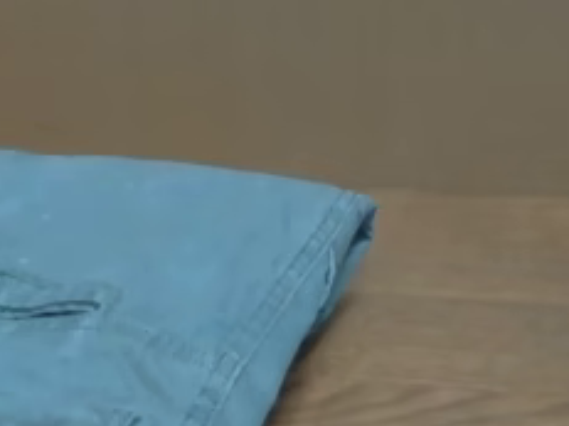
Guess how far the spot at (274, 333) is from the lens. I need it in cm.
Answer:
32.9
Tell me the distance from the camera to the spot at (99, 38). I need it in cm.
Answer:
58.7
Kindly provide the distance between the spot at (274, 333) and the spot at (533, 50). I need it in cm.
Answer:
32.2
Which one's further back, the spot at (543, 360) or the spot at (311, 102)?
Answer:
spot at (311, 102)
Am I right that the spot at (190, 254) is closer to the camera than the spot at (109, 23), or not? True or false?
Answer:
true
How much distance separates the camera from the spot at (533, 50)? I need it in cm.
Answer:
54.8
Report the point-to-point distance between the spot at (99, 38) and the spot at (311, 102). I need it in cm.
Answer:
15.6
